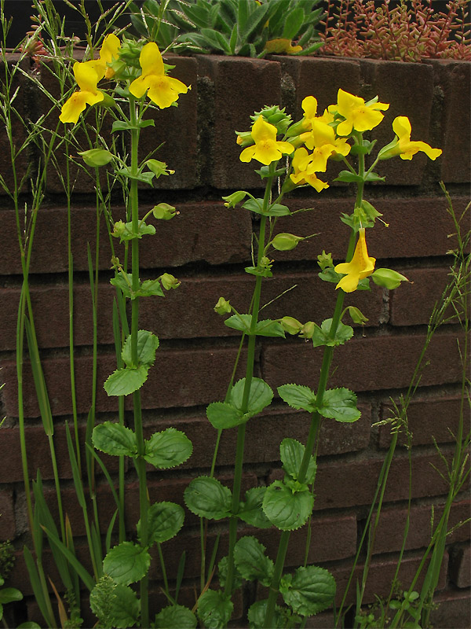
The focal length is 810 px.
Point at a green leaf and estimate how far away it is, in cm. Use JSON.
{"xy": [308, 590], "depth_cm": 82.7}
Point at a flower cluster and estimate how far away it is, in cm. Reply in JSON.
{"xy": [117, 71], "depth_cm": 66.1}
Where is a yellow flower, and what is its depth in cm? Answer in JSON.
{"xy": [155, 79], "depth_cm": 65.7}
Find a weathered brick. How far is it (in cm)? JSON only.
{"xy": [371, 361], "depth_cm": 89.7}
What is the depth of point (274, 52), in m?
0.848
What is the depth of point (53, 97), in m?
0.776
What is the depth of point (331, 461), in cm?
93.0
